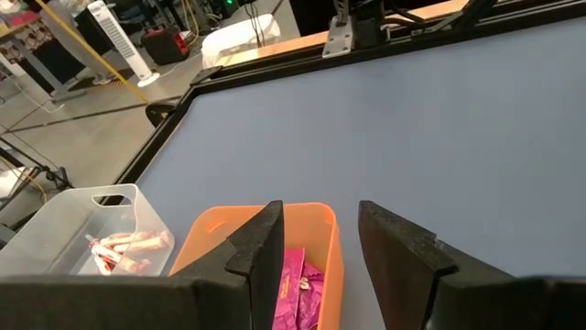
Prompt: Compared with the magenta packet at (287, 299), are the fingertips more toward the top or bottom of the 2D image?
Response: top

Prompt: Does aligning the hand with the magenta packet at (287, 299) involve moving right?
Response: no

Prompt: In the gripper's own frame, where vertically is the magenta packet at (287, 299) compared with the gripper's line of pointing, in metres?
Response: down by 0.128

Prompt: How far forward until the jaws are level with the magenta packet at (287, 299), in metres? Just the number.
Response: 0.095

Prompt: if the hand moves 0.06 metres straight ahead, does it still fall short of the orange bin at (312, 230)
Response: yes

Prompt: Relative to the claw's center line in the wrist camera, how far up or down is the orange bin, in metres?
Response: down by 0.078

